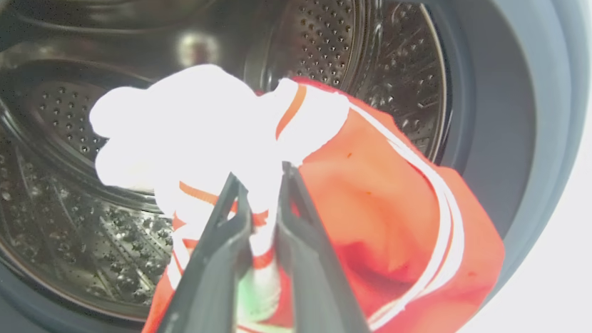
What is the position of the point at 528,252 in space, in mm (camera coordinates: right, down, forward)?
(141, 53, 225)

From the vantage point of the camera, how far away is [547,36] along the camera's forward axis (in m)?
0.144

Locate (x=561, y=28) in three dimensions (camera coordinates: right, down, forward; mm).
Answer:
(104, -54, 140)

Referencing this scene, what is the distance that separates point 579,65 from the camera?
152 mm

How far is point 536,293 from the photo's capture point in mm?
254

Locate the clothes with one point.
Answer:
[388, 226]

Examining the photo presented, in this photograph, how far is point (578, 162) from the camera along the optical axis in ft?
0.620

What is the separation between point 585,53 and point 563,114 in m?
0.035

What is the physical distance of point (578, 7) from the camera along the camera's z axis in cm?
13.1

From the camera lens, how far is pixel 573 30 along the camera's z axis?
13.8cm

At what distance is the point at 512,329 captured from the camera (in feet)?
0.907

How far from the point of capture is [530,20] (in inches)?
5.45
